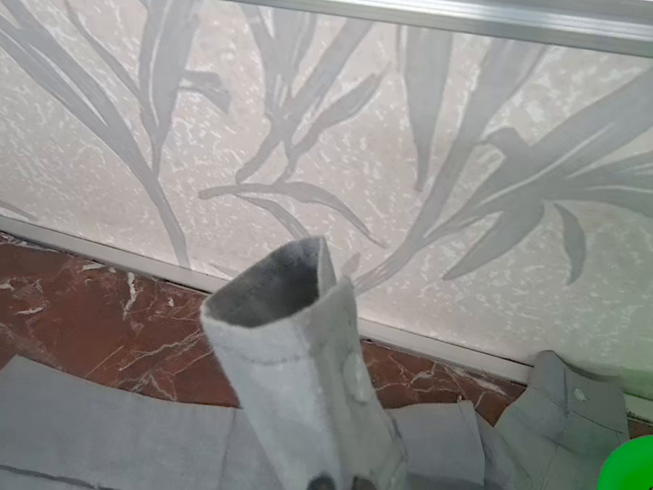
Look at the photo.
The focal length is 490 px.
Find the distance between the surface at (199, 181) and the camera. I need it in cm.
Approx. 52.5cm.
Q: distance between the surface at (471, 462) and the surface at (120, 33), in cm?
Approx. 47.7cm.
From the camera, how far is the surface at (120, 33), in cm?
Approx. 41.2cm.
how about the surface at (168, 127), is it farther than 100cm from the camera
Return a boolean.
False
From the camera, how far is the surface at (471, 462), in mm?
Approx. 462mm.
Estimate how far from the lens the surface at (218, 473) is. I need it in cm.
Approx. 49.3cm.
